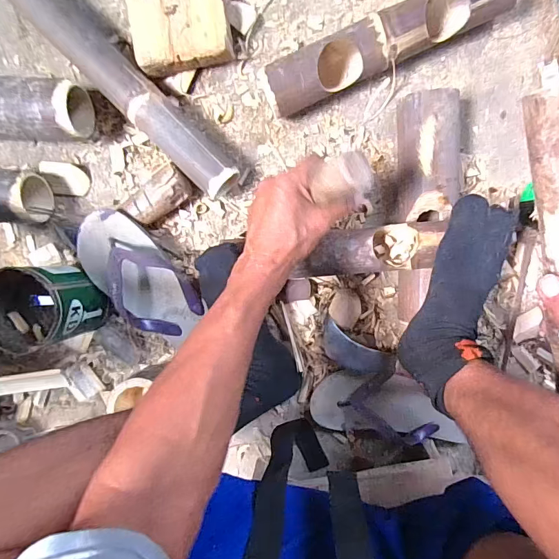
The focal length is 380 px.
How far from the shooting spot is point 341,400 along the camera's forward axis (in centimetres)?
55.4

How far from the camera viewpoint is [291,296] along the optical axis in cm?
54.7

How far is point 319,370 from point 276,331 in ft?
0.29

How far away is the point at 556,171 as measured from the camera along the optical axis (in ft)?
0.86

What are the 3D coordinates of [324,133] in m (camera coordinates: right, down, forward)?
(0.066, -0.197, 0.525)

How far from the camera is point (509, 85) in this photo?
492 mm

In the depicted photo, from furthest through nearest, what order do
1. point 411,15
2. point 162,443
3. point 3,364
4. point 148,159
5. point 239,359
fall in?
point 3,364 → point 148,159 → point 411,15 → point 239,359 → point 162,443

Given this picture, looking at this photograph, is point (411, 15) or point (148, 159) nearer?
point (411, 15)

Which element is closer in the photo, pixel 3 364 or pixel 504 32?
pixel 504 32

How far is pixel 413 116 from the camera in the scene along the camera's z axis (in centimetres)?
46.1

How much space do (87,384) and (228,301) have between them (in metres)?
0.38

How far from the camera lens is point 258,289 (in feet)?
1.19

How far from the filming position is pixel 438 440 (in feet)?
1.76

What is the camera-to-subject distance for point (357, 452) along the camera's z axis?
0.58 meters

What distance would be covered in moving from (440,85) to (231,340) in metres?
0.43

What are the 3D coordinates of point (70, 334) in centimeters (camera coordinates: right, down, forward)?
(-25.9, 7.1, 51.5)

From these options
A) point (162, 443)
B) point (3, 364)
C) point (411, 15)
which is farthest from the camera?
point (3, 364)

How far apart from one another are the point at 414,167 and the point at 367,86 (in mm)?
132

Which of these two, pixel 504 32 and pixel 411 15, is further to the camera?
pixel 504 32

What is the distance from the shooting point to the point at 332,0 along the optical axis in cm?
49.9

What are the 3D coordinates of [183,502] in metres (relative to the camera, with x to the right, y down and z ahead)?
(-0.067, 0.162, 0.282)

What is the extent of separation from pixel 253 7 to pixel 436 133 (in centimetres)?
28.3

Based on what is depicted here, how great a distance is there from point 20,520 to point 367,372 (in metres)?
0.40
